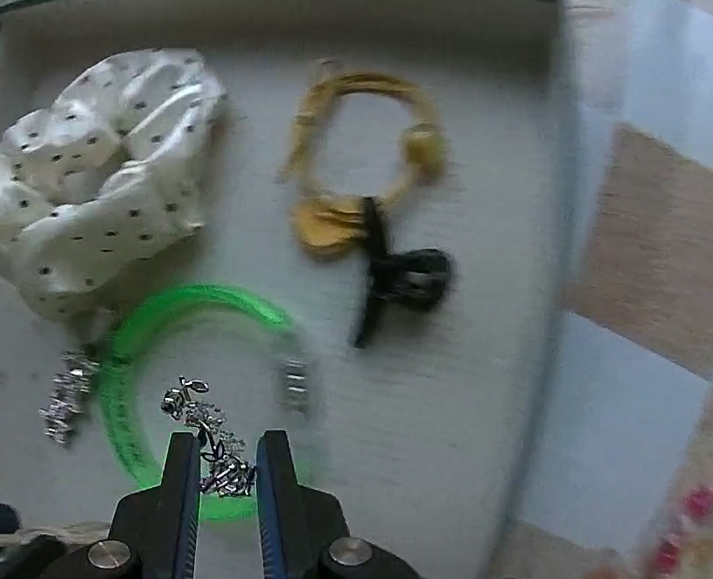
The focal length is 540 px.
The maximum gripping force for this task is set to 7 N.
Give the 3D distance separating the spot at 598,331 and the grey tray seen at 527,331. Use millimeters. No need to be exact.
26 millimeters
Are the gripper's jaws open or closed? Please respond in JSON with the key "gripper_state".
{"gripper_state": "open"}
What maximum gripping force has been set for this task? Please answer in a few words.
7 N
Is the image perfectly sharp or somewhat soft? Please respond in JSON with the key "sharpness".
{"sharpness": "somewhat soft"}
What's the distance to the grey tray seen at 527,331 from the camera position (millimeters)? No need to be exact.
160 millimeters
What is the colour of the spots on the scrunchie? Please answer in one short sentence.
The spots on the scrunchie are black.
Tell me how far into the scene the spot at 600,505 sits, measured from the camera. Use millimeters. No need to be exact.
156 millimeters
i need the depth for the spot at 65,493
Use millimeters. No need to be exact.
178 millimeters
